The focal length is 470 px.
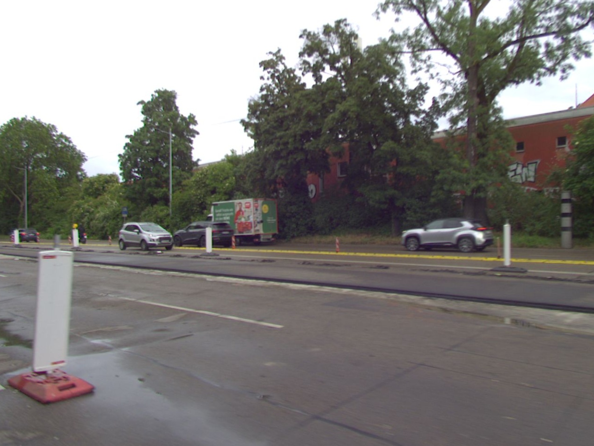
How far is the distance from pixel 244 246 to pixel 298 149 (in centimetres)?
678

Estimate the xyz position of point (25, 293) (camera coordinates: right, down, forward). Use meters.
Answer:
(-6.95, 1.74, 12.23)

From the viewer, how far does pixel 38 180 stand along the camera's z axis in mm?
68164

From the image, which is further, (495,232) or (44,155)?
(44,155)

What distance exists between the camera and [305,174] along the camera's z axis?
28966mm

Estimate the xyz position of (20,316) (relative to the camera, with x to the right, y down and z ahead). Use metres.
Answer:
(-5.15, 1.70, 8.89)

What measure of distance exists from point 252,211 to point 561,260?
59.5ft

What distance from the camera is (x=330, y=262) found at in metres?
18.2

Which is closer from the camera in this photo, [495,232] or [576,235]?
[495,232]

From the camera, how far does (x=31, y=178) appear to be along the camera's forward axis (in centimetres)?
7115

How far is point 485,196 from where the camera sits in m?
23.3

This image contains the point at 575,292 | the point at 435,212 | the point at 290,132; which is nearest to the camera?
the point at 575,292

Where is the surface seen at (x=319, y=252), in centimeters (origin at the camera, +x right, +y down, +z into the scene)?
(123, 154, 2487)

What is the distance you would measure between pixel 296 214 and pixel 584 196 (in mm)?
16712

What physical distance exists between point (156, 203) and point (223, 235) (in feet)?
66.7

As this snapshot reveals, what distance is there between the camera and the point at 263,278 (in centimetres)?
1348

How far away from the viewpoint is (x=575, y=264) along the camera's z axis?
1420 cm

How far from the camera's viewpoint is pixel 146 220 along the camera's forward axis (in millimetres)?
43842

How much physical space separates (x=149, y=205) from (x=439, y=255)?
32304mm

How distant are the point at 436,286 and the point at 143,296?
21.8 feet

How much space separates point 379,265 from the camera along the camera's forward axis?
16.0 m

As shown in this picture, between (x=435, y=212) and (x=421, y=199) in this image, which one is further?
(x=421, y=199)

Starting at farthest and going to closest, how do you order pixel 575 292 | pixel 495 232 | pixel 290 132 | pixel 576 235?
pixel 290 132 → pixel 576 235 → pixel 495 232 → pixel 575 292
